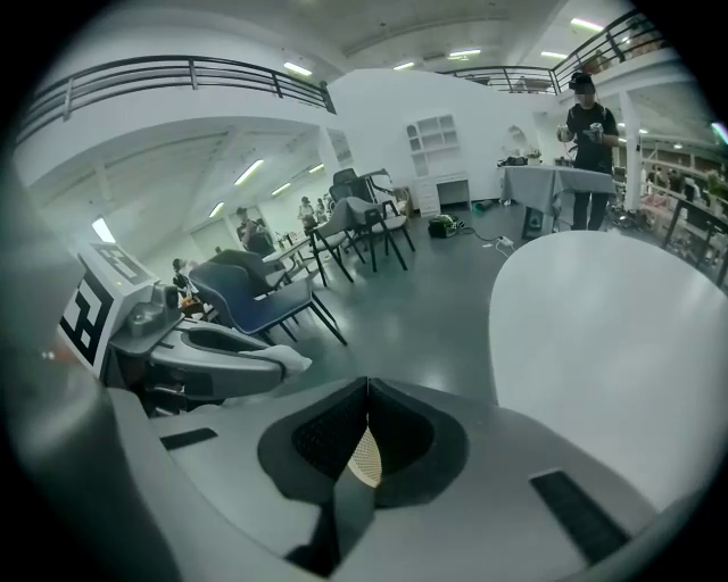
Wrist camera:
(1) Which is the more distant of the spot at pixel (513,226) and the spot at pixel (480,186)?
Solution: the spot at pixel (480,186)
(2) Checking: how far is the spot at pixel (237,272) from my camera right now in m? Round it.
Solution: 1.0 meters
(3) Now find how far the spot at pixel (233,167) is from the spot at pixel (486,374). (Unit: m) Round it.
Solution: 5.3 meters
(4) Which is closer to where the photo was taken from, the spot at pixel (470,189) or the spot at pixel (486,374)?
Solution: the spot at pixel (486,374)
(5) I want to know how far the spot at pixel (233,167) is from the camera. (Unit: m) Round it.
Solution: 2.8 meters
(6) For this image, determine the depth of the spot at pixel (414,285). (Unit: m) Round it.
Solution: 1.4 meters
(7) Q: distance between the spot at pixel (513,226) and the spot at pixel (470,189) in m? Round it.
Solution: 1.5 meters
